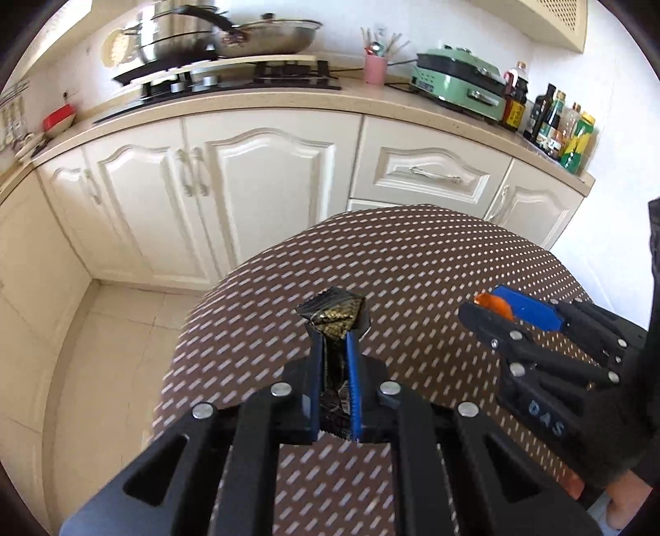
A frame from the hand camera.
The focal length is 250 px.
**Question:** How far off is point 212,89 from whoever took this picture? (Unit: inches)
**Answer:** 17.0 inches

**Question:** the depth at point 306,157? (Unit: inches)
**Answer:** 20.4 inches

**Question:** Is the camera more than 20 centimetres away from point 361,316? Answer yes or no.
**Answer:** no

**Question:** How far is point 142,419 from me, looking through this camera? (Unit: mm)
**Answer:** 600 millimetres

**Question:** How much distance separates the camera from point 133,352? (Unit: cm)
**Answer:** 75.8 centimetres

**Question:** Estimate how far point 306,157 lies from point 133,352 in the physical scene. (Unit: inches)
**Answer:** 38.1 inches

